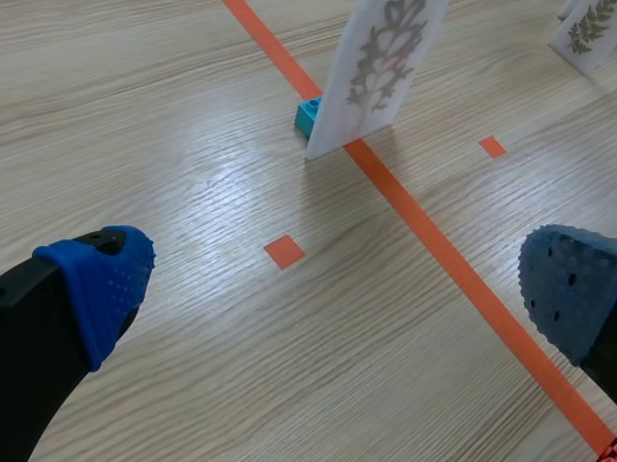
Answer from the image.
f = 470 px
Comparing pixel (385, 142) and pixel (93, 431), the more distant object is pixel (385, 142).
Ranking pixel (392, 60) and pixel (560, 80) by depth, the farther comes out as pixel (560, 80).
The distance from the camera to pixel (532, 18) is 19.8 in.
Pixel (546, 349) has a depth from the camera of 12.1 in.
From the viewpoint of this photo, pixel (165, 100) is 13.8 in away.
